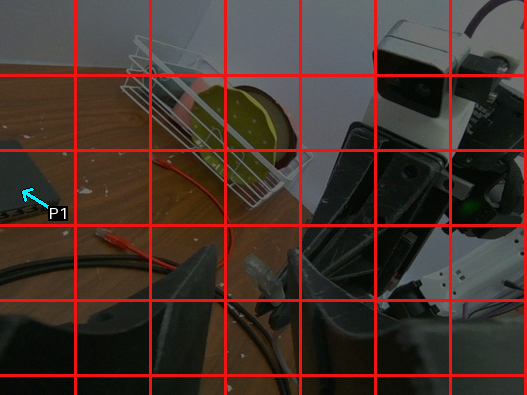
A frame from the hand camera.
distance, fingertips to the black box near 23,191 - 0.34 m.
